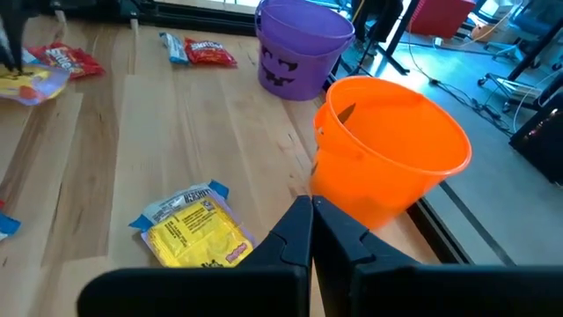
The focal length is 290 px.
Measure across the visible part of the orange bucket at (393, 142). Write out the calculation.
Real size ~ 12.2 cm
Edges: (317, 113), (434, 185)
Apparent size = sqrt((434 - 317)**2 + (185 - 113)**2) = 137 px
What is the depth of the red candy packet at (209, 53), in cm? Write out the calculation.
Real size ~ 7.7 cm
Edges: (186, 50), (232, 56)
Apparent size = sqrt((232 - 186)**2 + (56 - 50)**2) = 46 px
Depth = focal length * real size / apparent size = 290 * 7.7 / 46 = 48.5 cm
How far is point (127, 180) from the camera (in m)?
0.287
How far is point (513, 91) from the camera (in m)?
2.847
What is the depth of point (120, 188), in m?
0.279
